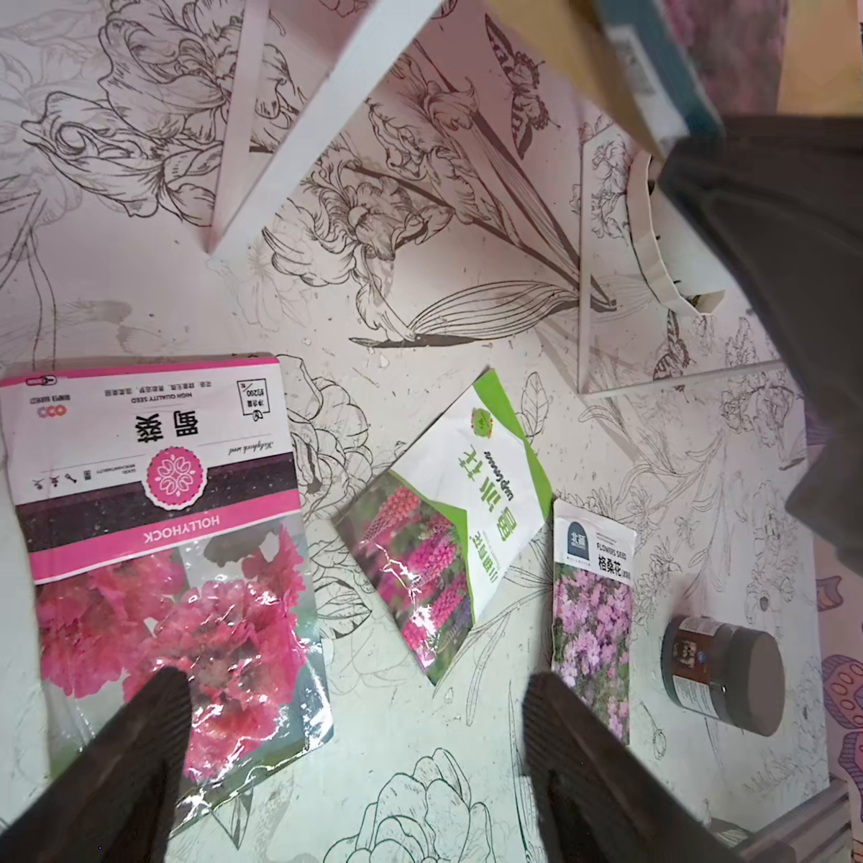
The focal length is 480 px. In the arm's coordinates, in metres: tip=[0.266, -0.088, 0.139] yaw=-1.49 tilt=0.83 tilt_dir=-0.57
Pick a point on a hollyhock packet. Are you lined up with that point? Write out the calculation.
Hollyhock packet: at (157, 537)
Going straight down, the gripper lands at: (191, 597)
Offset right in the image ≈ -0.015 m
Offset up in the image ≈ 0.023 m
Image right, in the arm's axes = (cos(yaw), sin(yaw)) = (cos(-1.49), sin(-1.49)) = (0.081, -0.997)
Image up, in the arm's axes = (-sin(yaw), cos(yaw)) = (0.997, 0.081)
Move = offset right × image right + offset up × image up = -0.015 × (0.081, -0.997) + 0.023 × (0.997, 0.081) = (0.022, 0.017) m
Goal = tip + move = (0.266, -0.088) + (0.022, 0.017) = (0.288, -0.071) m
Length of the move = √(0.022² + 0.017²) = 0.028 m
Lined up (within 0.02 m)? 0.028 ≥ 0.02, so no
